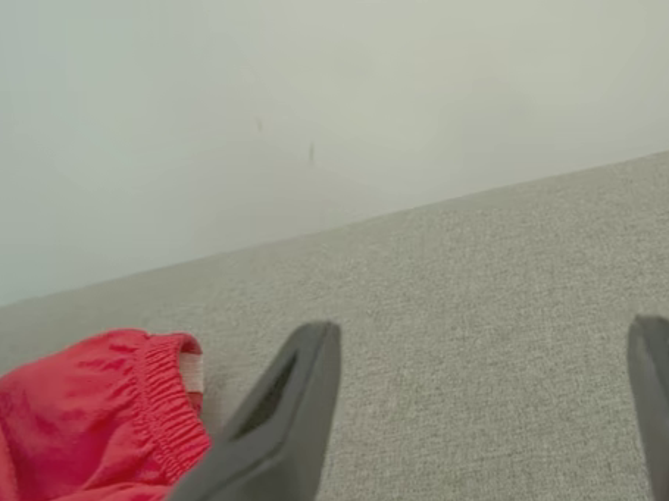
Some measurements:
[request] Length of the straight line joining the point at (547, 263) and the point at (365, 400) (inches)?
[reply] roughly 4.4 inches
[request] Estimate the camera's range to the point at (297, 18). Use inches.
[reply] I'd estimate 23.8 inches.
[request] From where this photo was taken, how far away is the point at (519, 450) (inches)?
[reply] It's 9.0 inches away.
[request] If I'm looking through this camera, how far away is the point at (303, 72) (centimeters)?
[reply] It's about 62.0 centimeters away.
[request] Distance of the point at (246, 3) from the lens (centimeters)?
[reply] Its depth is about 60.8 centimeters.
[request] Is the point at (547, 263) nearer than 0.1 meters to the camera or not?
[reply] no
